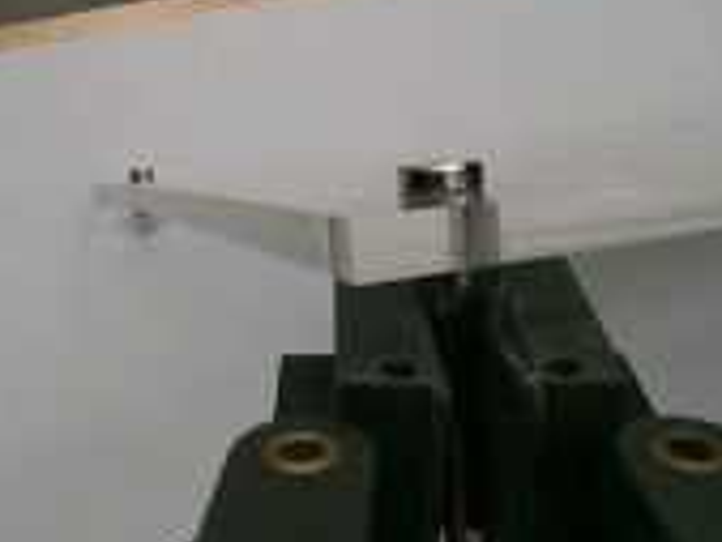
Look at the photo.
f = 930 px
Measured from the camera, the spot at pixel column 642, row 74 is 0.399 metres away.
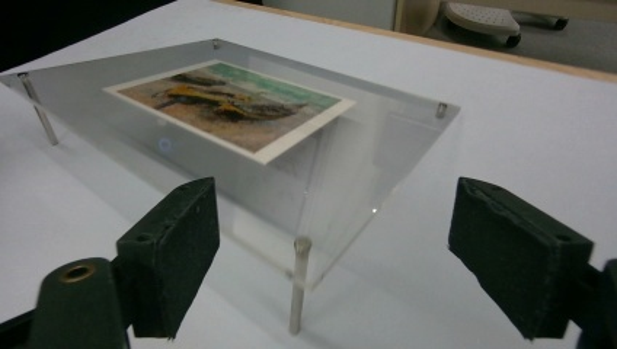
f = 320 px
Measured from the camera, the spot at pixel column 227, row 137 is 0.215 metres away.
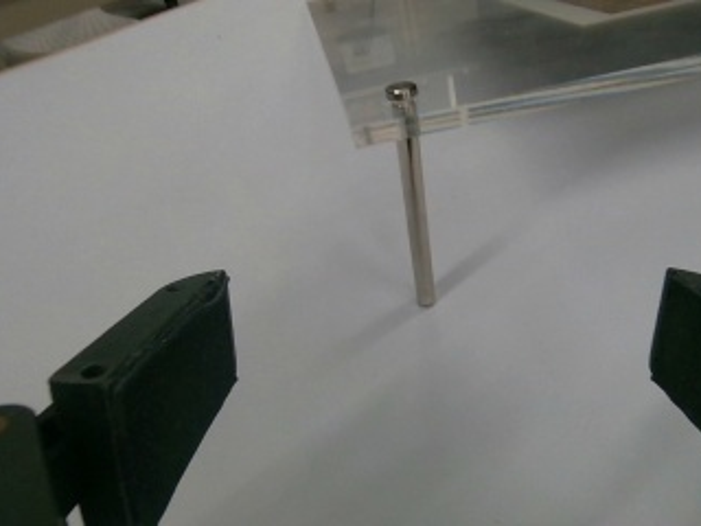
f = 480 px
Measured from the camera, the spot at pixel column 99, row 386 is 0.064 metres away.
